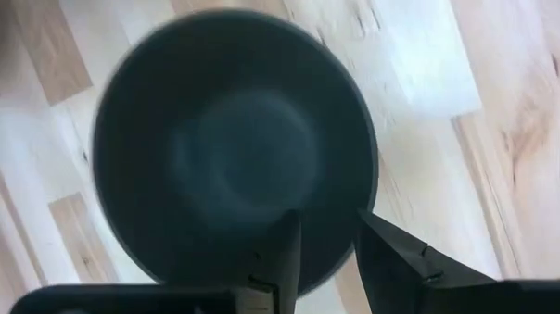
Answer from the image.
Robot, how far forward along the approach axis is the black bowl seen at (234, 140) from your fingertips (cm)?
10.2 cm

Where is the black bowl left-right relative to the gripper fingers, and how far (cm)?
left: 5.4 cm

